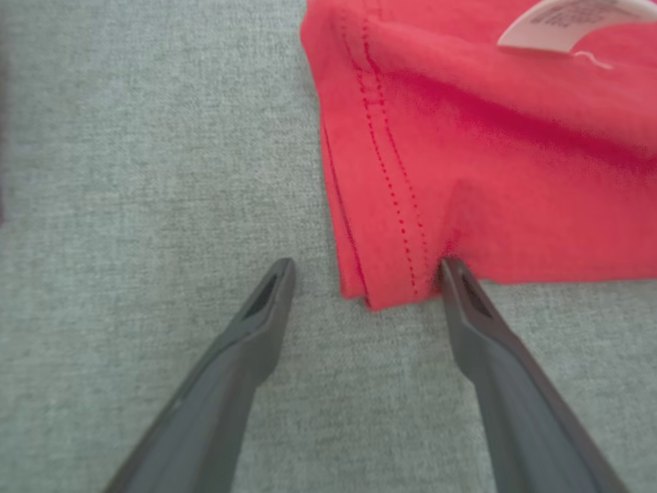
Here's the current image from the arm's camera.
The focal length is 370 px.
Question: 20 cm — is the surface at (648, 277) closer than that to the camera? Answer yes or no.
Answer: Yes.

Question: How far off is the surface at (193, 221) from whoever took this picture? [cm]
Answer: About 9.6 cm.

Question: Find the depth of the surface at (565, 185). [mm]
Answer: About 100 mm.

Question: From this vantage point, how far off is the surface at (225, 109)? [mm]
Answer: About 103 mm.

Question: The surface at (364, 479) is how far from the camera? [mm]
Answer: About 87 mm.

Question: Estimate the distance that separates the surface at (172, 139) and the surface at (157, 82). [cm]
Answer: About 1.9 cm.

